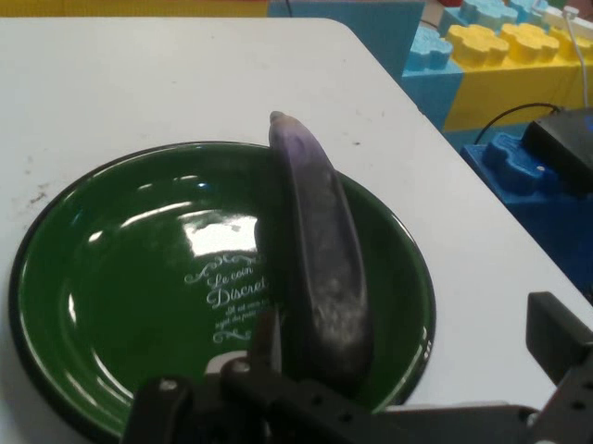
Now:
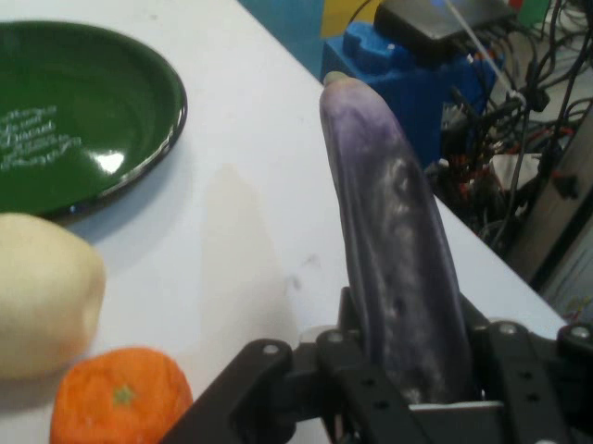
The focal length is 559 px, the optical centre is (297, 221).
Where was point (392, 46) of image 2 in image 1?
[541, 168]
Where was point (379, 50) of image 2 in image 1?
[528, 170]
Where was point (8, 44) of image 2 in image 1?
[220, 171]
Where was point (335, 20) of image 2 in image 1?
[460, 116]
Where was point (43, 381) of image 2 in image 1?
out of view
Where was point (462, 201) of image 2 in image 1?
out of view
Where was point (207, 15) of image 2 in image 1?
[411, 148]
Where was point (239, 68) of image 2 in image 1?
[456, 227]
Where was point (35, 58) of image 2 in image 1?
[245, 190]
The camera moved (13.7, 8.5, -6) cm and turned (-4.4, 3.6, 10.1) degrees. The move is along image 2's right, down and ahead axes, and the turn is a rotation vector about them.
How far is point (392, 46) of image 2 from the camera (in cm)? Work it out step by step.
Match in image 1: (541, 168)
Lens distortion: small
Corrected for the turn = (541, 168) rotated by (4.4, -3.6, -10.1) degrees = (487, 88)
Parallax in x = 487 - 392 = 95 px
Pixels from centre = 487 - 297 = 190 px
Depth = (focal length * move right - pixels from centre * move ahead) / parallax = (559 * 13.7 - 190 * (-6)) / 95 = (7658.3 - (-1140)) / 95 = 8798.3 / 95 = 92.6 cm
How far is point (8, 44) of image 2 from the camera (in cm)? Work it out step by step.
Match in image 1: (220, 171)
Lens distortion: small
Corrected for the turn = (220, 171) rotated by (4.4, -3.6, -10.1) degrees = (172, 145)
Parallax in x = 172 - 8 = 164 px
Pixels from centre = 172 - 297 = -125 px
Depth = (focal length * move right - pixels from centre * move ahead) / parallax = (559 * 13.7 - (-125) * (-6)) / 164 = (7658.3 - 750) / 164 = 6908.3 / 164 = 42.1 cm
